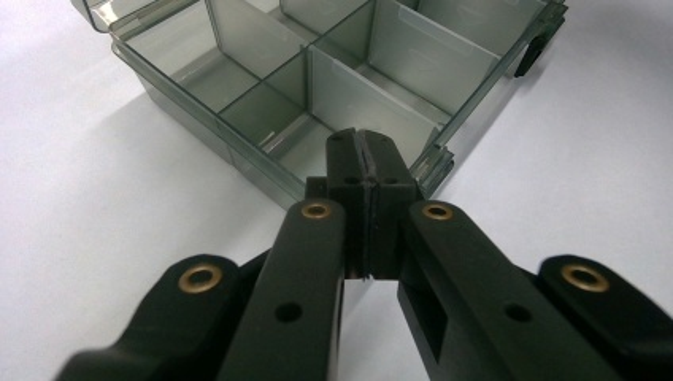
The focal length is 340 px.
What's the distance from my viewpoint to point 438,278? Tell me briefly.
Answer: Somewhere near 6.1 centimetres.
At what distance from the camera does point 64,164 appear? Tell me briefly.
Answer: 15.1 centimetres from the camera.
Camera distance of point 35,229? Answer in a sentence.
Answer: It's roughly 13.6 centimetres from the lens.
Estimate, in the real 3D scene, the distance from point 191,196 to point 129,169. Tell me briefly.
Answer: Estimated: 3.2 centimetres.
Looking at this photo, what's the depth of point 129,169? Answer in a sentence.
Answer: It's about 15.2 centimetres away.
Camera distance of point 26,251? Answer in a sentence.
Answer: Point 26,251 sits about 13.2 centimetres away.
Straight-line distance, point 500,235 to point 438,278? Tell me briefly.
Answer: Looks like 10.1 centimetres.
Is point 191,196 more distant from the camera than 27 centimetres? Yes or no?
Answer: no
